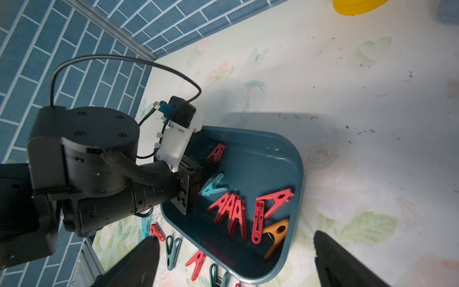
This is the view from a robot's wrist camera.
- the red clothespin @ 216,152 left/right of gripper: left
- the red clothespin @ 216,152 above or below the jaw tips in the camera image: above
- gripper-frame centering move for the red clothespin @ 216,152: left by 0.031m, then down by 0.061m
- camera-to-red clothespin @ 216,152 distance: 0.318m
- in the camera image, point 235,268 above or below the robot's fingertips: below
